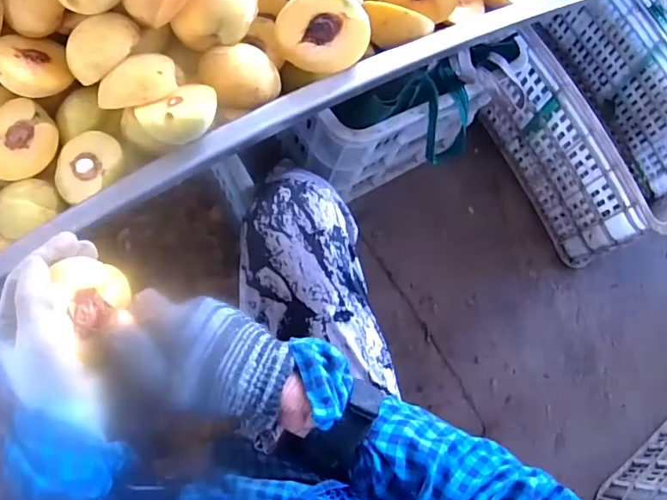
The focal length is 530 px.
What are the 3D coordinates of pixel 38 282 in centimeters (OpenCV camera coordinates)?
(-17.4, 1.6, 28.0)

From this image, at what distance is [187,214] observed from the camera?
2.641 ft

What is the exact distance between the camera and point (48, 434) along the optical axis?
261mm

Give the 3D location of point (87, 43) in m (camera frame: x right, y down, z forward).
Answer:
(-0.187, -0.175, 0.374)

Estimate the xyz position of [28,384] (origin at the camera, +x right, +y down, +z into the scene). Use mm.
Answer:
(-177, 77, 264)

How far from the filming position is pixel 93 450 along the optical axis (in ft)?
0.928

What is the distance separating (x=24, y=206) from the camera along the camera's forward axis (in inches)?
15.25

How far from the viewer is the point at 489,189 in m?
1.006

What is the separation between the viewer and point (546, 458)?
881mm

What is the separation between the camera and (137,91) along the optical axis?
38.4 cm

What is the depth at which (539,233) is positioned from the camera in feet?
3.274

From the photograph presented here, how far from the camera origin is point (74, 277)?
304mm
